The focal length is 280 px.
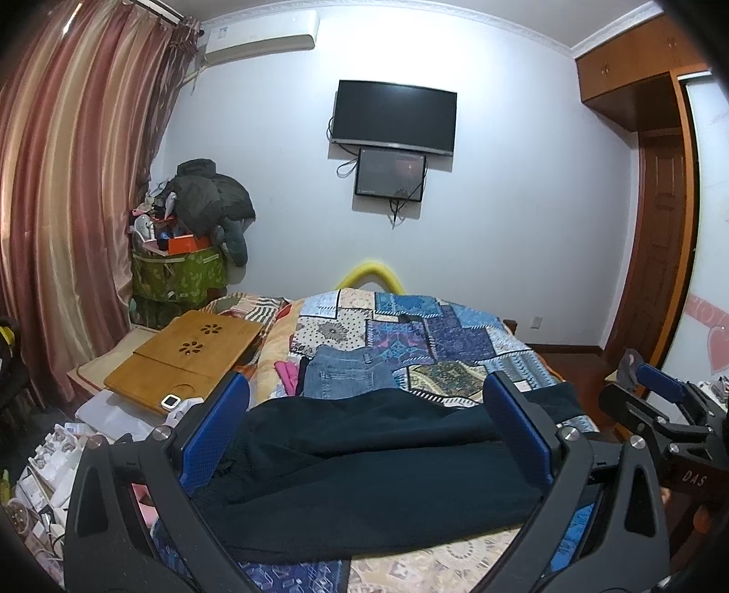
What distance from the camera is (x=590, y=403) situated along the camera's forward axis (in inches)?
49.82

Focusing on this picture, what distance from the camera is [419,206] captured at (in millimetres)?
1628

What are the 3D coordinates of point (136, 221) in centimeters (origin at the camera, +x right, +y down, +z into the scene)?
(-147.1, -46.5, 130.4)

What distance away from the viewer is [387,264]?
175.4 cm

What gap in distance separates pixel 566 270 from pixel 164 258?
8.787 ft

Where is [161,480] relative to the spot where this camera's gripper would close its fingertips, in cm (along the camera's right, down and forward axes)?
(-5.1, 1.2, -8.6)

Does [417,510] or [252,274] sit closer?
[417,510]

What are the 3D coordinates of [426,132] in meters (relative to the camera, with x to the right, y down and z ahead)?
(0.349, -0.929, 1.403)

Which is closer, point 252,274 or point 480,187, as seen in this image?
point 480,187

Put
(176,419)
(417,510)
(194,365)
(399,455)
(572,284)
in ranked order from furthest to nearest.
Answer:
(572,284)
(194,365)
(176,419)
(399,455)
(417,510)

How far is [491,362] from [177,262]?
1568mm

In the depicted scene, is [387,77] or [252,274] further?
[252,274]

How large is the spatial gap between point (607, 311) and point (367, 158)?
7.599 ft

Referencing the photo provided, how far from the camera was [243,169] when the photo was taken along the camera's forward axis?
1590 millimetres

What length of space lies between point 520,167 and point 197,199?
78.34 inches

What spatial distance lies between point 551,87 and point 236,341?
2.436 metres

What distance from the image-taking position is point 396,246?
1.714m

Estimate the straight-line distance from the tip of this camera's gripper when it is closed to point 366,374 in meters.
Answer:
0.520

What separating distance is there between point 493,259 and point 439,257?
0.375 meters

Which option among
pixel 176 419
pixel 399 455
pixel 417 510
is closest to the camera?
pixel 417 510

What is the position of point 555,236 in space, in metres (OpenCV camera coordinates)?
(1.341, -0.407, 1.628)

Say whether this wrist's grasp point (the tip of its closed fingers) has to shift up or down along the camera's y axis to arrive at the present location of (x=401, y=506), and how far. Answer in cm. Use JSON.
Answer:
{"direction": "down", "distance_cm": 20.4}

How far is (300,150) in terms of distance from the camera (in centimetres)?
154.7

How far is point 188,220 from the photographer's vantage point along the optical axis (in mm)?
1298

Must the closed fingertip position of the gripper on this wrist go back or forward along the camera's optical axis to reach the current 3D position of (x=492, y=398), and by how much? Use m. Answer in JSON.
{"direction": "back", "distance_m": 0.033}

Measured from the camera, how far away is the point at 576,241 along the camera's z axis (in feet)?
5.337

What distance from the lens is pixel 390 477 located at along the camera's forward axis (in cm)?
29.8
